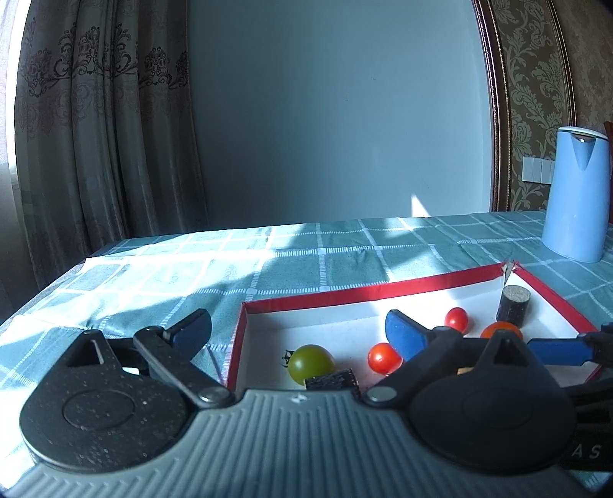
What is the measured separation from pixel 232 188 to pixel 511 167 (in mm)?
1126

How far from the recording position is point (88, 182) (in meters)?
0.665

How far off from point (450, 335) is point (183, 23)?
1.496m

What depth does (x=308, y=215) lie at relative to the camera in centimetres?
116.7

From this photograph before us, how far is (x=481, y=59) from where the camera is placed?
2.287ft

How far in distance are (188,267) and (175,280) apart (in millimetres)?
41

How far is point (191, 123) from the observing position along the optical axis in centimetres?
114.2

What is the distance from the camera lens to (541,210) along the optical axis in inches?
30.09

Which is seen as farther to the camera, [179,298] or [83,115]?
[83,115]

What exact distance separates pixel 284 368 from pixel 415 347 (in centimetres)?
14.9

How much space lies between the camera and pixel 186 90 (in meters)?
1.088

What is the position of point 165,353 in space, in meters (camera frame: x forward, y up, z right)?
(0.078, -0.035, -0.042)

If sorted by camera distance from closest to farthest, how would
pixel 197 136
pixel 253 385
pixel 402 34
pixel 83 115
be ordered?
pixel 253 385, pixel 83 115, pixel 402 34, pixel 197 136

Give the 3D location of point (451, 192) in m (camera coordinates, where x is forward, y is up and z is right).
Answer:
(0.958, 0.191, 0.576)

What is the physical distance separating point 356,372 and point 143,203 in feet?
3.048

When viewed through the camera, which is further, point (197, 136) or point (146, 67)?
point (197, 136)

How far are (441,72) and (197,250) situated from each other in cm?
100.1

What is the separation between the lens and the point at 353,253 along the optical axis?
432 millimetres

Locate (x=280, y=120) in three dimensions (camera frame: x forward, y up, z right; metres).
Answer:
(1.062, 0.488, -0.072)

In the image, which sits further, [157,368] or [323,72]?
[323,72]

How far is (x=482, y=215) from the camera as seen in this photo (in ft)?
1.874

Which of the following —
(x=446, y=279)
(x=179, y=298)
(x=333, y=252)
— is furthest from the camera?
(x=333, y=252)

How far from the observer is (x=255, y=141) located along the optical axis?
1.119 meters
